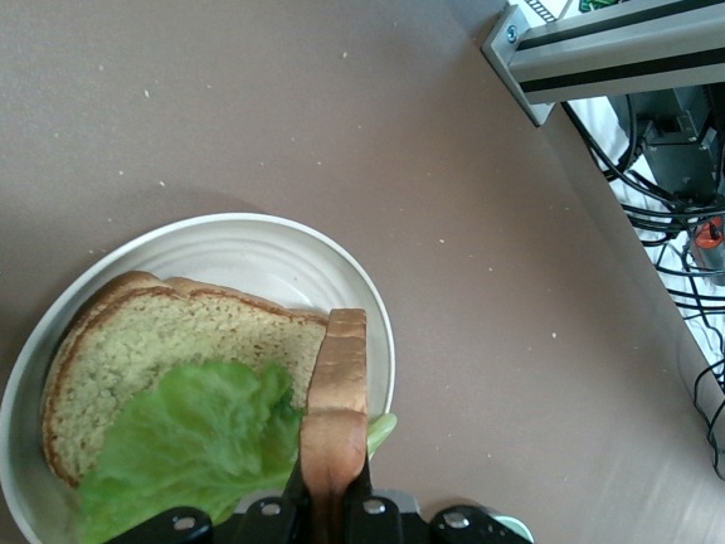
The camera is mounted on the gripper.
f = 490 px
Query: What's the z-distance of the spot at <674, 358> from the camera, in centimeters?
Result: 63.1 centimeters
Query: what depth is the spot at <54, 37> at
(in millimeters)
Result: 200 millimeters
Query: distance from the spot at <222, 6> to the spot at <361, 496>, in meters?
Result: 0.227 meters
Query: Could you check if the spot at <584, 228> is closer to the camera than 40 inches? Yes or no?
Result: yes
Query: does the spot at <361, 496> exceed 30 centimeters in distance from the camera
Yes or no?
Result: no
